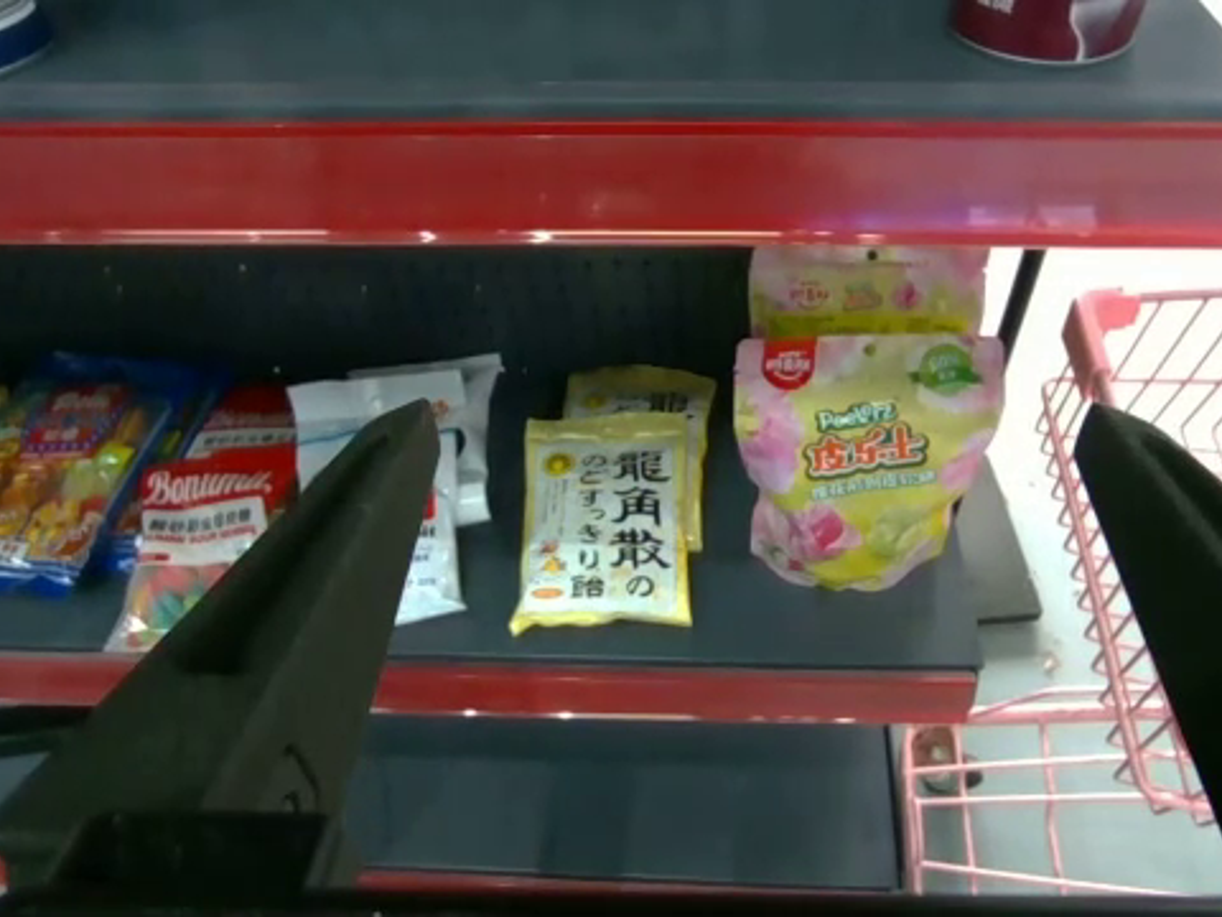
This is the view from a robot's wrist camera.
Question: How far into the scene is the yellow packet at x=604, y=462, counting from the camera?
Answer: 66.5 centimetres.

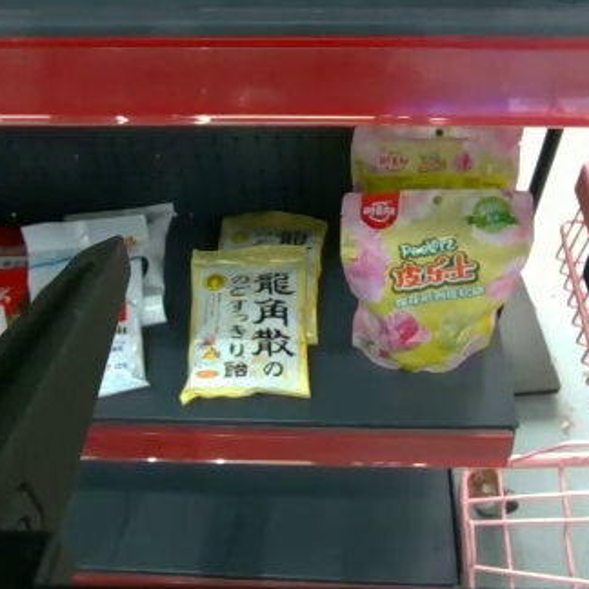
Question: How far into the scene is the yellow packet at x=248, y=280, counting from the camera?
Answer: 66.4 centimetres.

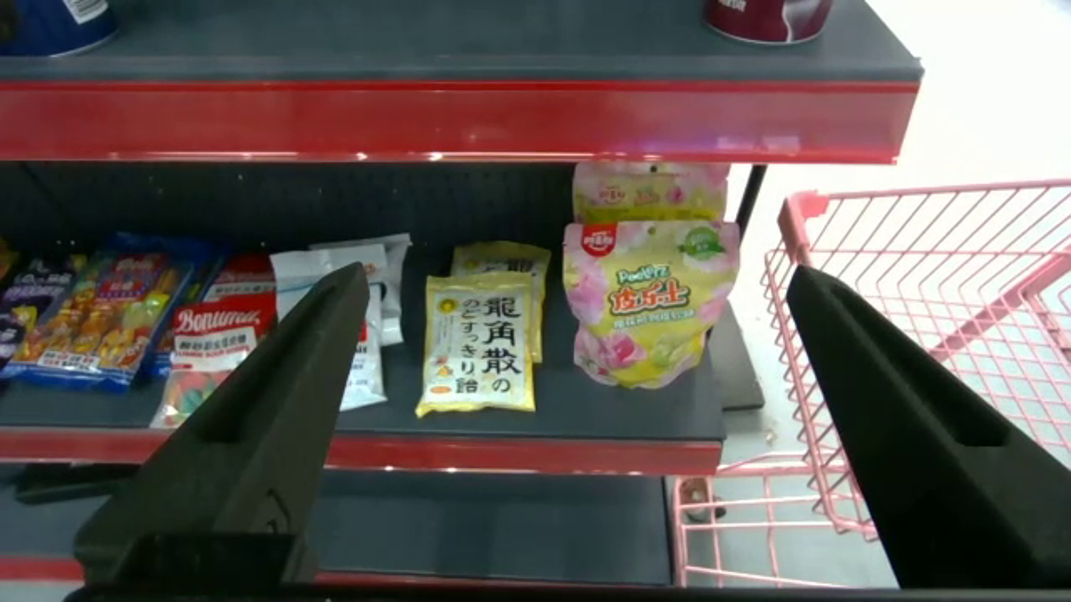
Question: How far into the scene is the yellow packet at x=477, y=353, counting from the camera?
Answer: 63.2 centimetres.

